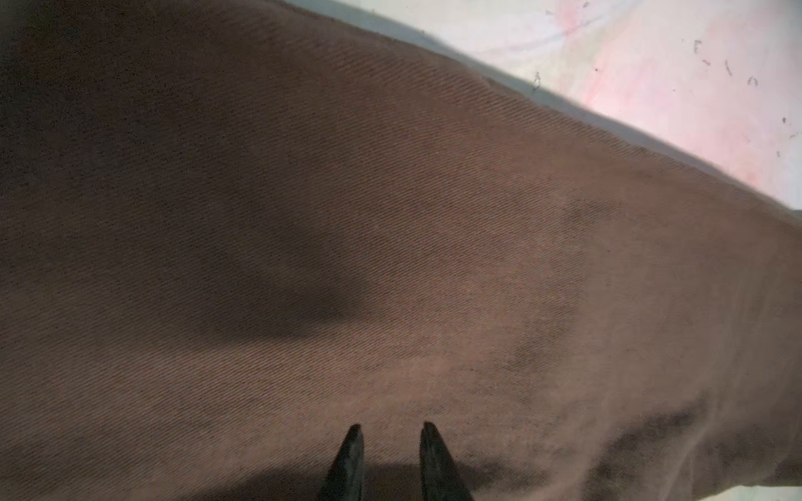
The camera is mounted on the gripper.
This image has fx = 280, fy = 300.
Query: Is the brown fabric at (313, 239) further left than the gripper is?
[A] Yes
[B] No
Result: A
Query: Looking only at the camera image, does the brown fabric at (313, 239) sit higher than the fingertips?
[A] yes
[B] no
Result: A
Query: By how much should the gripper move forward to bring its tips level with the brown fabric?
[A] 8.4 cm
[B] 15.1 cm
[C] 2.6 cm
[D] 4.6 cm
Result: D
